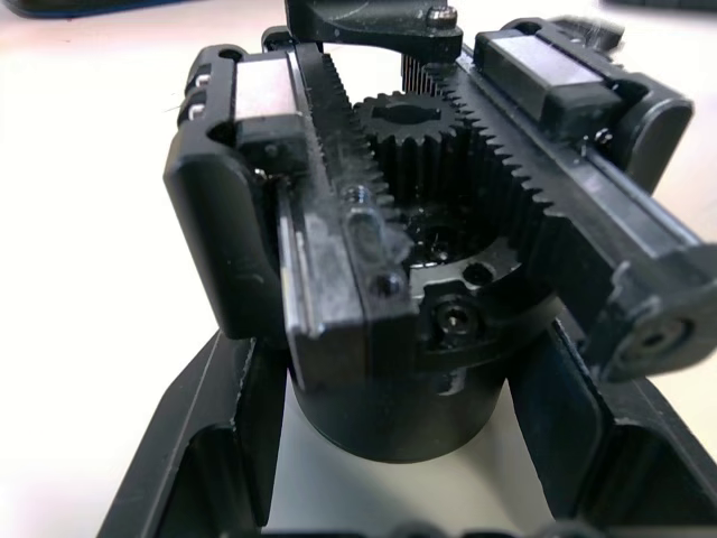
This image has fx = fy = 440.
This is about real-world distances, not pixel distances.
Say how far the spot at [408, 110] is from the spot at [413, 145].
0.3 inches
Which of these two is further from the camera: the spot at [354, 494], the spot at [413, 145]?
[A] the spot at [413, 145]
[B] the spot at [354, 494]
B
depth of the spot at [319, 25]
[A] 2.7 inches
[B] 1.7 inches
A
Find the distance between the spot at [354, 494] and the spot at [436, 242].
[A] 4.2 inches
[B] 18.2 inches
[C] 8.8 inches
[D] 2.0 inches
D
